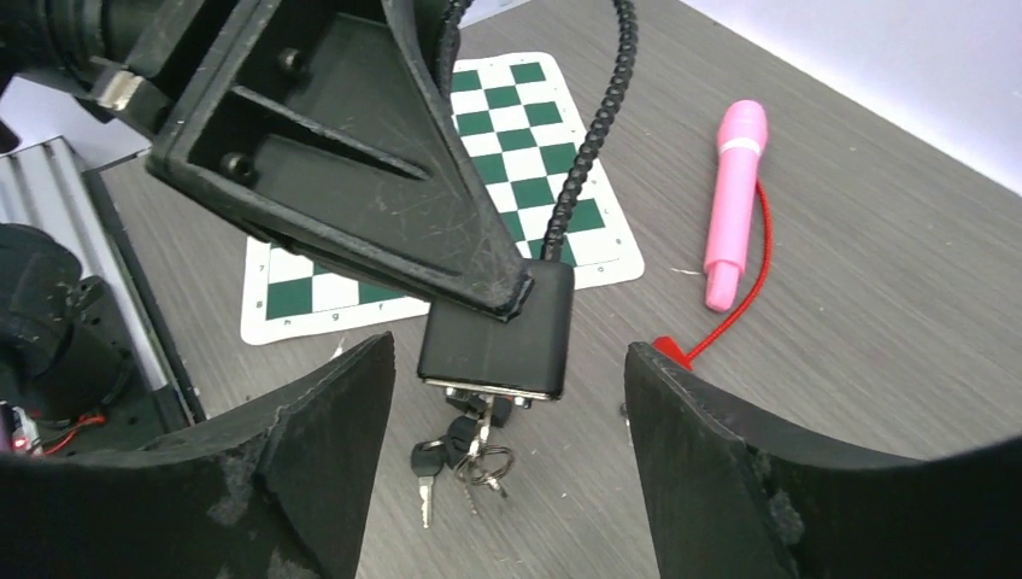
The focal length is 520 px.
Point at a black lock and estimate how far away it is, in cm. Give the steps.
Pixel: (500, 332)
Opposite edges: (429, 318), (568, 333)
Apparent size = √((568 - 429)² + (333 - 318)²) = 140 px
True size ≈ 3.2 cm
Depth = focal length · true size / apparent size = 520 · 3.2 / 140 = 11.9 cm
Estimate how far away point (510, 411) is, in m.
0.375
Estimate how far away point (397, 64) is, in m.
0.129
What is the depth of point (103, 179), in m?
0.504
